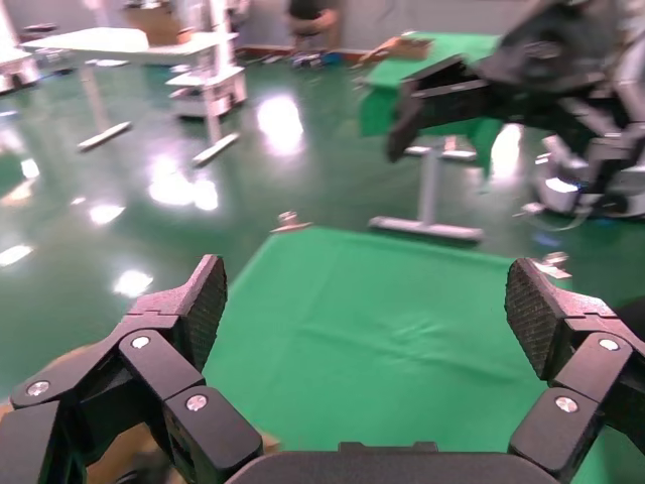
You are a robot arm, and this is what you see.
Tell me the distance from the viewpoint to pixel 141,379.
Pixel 141,379 sits about 98 mm away.

Tell me the distance from the viewpoint to pixel 91,439.
Pixel 91,439 sits about 100 mm away.

Tell me the distance from the viewpoint to pixel 640,185.
Pixel 640,185 sits about 1945 mm away.

